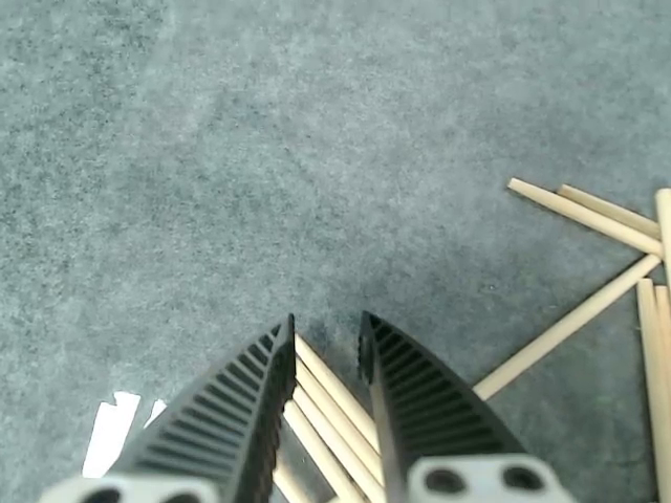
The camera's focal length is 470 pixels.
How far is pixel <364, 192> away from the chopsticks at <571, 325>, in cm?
8.4
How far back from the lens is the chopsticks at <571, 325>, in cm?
16.2
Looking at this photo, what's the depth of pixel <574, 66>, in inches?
6.7
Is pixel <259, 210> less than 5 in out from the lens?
No.
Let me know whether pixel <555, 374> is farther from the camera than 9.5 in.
No.
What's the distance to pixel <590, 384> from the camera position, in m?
0.162
